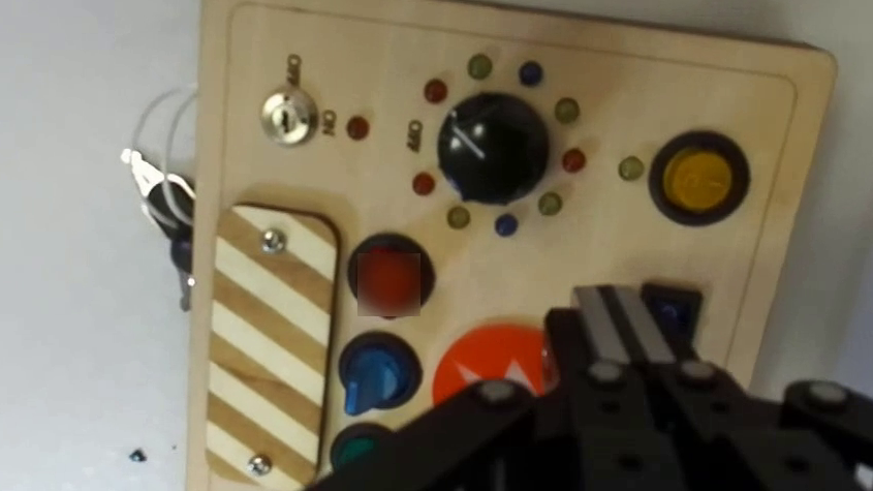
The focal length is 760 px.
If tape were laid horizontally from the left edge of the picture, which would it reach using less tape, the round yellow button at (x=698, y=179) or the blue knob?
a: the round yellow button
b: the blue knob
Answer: b
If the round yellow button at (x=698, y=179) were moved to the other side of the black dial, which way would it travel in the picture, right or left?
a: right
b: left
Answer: b
